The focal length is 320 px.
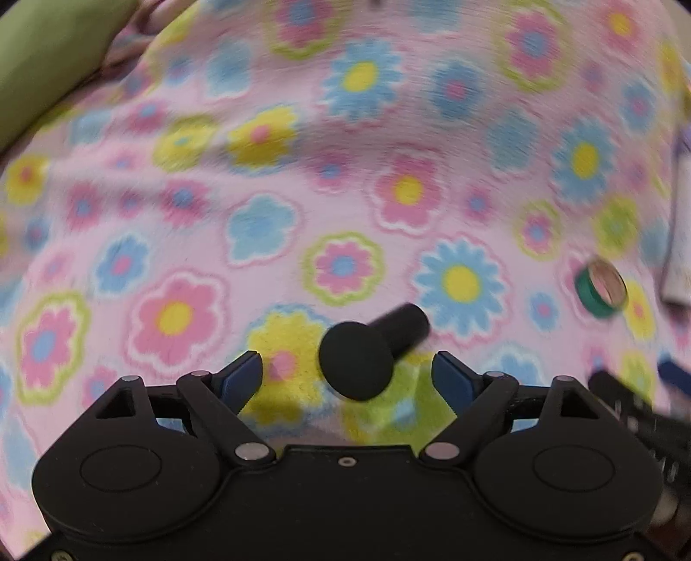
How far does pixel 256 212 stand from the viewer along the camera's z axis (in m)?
0.20

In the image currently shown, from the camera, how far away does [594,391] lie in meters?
0.15

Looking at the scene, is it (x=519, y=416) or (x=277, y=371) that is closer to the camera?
(x=519, y=416)

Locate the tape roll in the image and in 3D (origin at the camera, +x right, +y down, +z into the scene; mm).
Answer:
(601, 288), at (186, 5, 184)

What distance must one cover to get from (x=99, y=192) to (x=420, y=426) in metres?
0.26

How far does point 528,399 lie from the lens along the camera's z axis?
8.4cm

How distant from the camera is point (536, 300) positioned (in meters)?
0.19

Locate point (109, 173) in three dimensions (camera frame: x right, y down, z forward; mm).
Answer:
(-178, -80, 180)

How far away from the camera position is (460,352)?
167 mm

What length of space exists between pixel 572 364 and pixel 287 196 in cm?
22.1

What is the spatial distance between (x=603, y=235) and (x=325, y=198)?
23.4 centimetres

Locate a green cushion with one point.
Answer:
[47, 56]

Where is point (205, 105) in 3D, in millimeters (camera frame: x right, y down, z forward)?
(-117, -143, 215)

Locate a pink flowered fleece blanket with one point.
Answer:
(302, 172)

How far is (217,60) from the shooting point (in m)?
0.21

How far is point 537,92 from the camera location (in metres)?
0.18

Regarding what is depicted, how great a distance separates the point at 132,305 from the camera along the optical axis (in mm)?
158

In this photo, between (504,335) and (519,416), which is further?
(504,335)

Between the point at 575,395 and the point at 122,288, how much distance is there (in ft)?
0.75

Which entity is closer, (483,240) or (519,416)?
(519,416)
